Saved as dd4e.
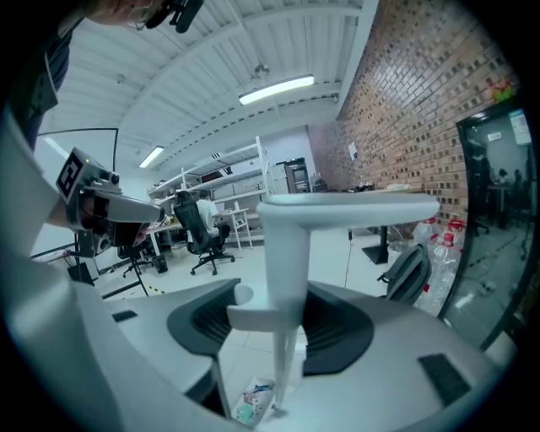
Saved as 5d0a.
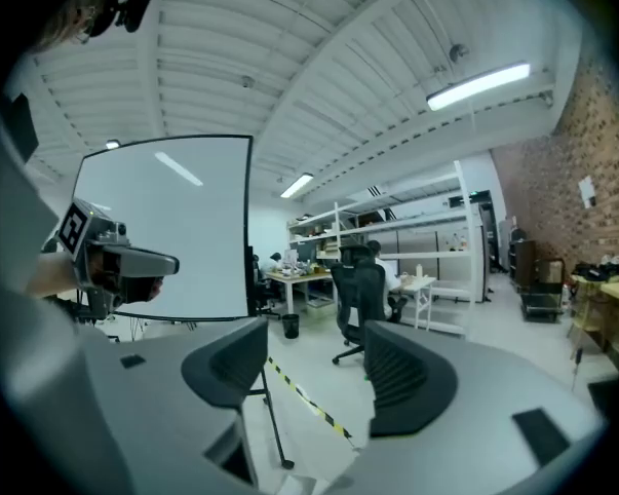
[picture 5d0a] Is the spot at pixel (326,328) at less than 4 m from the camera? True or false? true
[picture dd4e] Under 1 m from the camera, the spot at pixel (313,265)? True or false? false
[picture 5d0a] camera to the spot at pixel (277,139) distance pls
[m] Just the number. 2.12
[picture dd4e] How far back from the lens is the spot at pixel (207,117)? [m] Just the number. 2.25
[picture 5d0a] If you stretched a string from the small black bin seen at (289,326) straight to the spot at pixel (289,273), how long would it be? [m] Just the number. 0.88
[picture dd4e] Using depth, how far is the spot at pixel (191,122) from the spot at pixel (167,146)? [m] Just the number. 1.23
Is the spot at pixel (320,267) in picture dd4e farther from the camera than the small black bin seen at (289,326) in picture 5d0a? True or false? false
